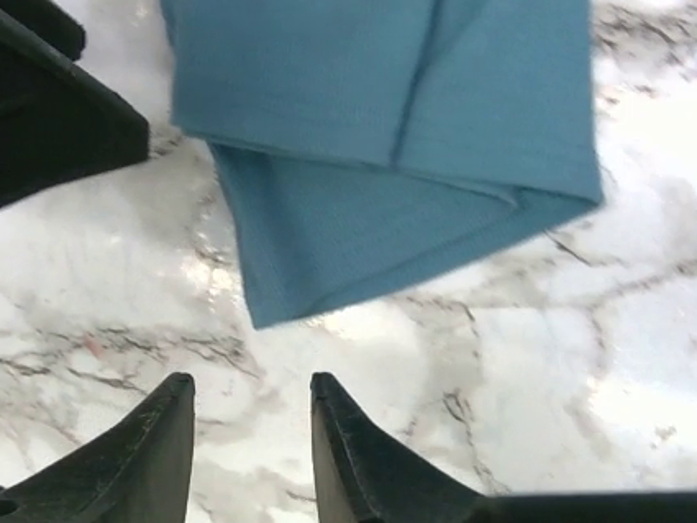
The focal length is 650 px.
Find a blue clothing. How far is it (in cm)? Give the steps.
Position in the image: (382, 84)
Opposite edges: (174, 119), (591, 101)
Span in pixels = sqrt((591 - 174)^2 + (119 - 101)^2) = 417 px
Real span: about 13.4 cm
Distance from the camera = focal length * real span / span in pixels = 650 * 13.4 / 417 = 20.9 cm
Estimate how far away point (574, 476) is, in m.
0.23
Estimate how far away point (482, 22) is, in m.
0.20
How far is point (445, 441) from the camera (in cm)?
24.3
